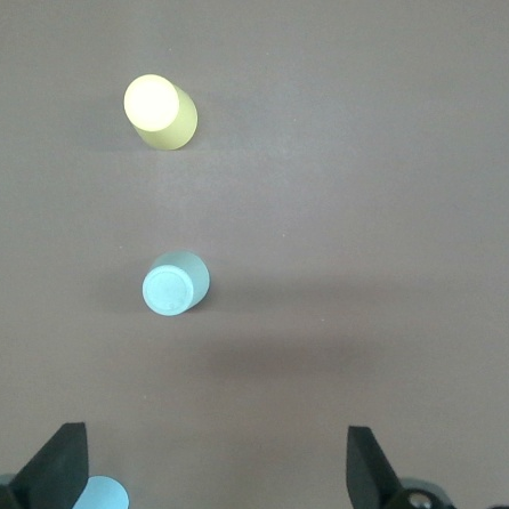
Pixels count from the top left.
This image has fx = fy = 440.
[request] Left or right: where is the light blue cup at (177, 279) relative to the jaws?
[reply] left
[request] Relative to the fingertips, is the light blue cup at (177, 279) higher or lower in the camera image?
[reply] higher
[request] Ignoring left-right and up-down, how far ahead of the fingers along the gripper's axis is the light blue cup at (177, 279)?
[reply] 12.6in
